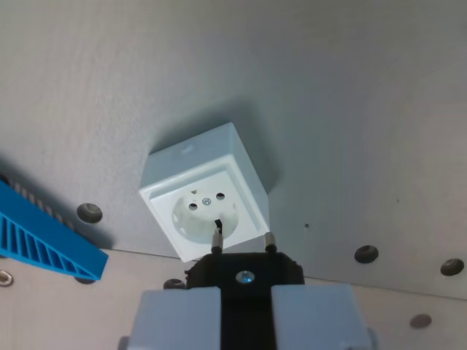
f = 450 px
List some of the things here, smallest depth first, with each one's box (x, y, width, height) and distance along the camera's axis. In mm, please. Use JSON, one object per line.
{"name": "white power socket", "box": [139, 123, 130, 139], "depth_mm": 253}
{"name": "blue plastic part", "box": [0, 182, 108, 98], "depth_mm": 296}

